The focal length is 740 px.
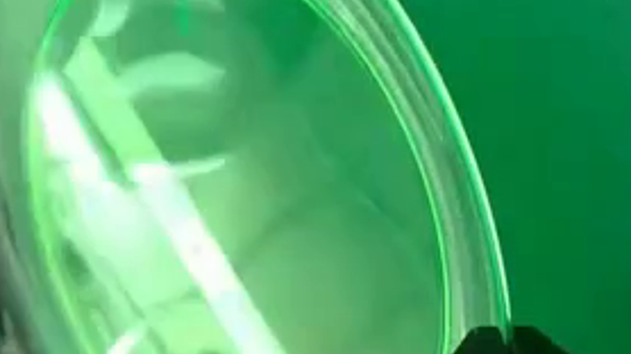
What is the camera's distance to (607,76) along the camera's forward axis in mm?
102

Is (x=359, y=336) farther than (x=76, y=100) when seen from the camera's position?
No

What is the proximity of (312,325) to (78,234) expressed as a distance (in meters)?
0.080

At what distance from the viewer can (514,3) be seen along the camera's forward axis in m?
0.116

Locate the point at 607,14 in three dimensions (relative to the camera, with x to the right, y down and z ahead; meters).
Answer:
(0.042, -0.024, 0.102)

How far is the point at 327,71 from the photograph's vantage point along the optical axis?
0.148 metres

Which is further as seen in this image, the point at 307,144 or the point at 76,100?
the point at 76,100

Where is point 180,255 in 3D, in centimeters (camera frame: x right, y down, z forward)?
(-3.1, 1.9, 18.0)

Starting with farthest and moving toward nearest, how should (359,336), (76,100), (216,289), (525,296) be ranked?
(76,100) > (216,289) > (359,336) > (525,296)

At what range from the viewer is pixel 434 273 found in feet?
0.427

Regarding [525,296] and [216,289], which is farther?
[216,289]

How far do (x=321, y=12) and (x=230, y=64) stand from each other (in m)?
0.027

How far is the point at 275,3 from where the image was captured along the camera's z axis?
156 mm

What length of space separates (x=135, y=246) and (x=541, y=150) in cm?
11.3

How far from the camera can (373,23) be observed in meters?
0.137

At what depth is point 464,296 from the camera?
125 mm

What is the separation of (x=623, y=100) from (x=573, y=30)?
14 mm

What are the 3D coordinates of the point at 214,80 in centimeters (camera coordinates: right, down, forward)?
(-2.1, -2.1, 16.9)

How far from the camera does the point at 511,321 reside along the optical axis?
0.381 feet

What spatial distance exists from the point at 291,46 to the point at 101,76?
0.060 metres

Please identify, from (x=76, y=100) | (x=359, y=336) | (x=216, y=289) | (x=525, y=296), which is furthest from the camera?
(x=76, y=100)

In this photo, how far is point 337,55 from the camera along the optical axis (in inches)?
5.75

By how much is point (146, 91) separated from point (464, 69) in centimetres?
8.6
